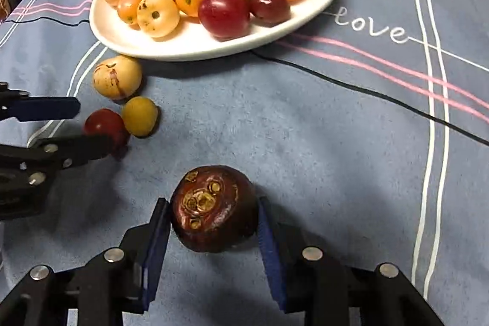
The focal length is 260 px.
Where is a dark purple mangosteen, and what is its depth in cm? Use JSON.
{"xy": [213, 208], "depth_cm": 10.8}
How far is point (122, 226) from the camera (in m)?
0.158
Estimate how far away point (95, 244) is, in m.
0.156
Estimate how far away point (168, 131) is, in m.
0.181
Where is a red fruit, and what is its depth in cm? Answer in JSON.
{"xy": [104, 126], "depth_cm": 17.0}
